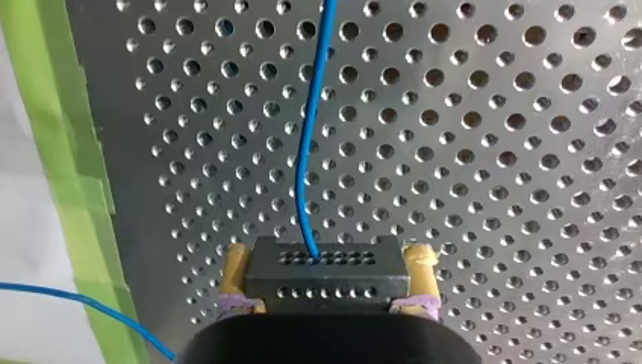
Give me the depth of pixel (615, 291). 10.2 in
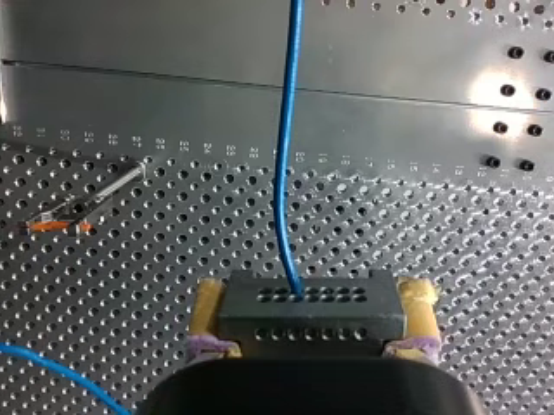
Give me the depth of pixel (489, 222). 18.1 in
